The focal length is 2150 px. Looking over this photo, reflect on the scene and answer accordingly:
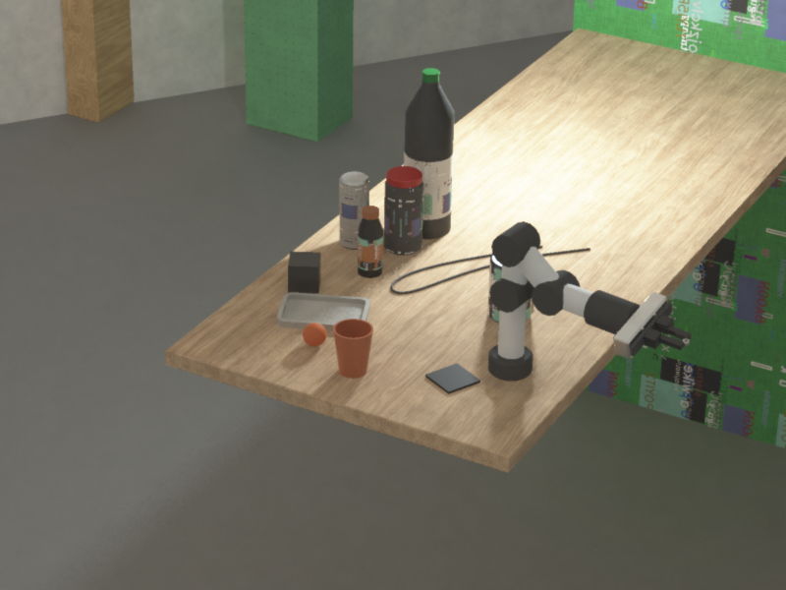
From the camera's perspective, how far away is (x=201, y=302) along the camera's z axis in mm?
5566

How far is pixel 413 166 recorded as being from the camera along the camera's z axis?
12.621 feet

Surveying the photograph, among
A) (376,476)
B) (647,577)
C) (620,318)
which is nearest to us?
(620,318)

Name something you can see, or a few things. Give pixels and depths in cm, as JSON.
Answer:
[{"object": "can", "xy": [352, 206], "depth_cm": 382.1}, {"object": "jar", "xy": [403, 210], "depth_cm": 380.2}]

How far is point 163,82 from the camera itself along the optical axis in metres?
6.663

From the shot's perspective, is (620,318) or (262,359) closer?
(620,318)

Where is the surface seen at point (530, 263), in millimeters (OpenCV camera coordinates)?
(215, -50, 3378)

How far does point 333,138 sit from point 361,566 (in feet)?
7.037

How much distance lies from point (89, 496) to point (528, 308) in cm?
152.9

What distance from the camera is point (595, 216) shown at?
399.7cm

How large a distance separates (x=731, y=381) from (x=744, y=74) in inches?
31.03

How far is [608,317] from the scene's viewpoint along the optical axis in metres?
3.317

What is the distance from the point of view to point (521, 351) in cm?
347.6

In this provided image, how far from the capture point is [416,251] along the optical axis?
385.1 cm

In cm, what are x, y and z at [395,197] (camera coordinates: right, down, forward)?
(0.4, -17.2, 379.2)

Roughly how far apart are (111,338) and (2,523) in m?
0.814

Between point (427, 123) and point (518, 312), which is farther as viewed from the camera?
point (427, 123)

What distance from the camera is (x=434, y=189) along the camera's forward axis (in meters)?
3.859
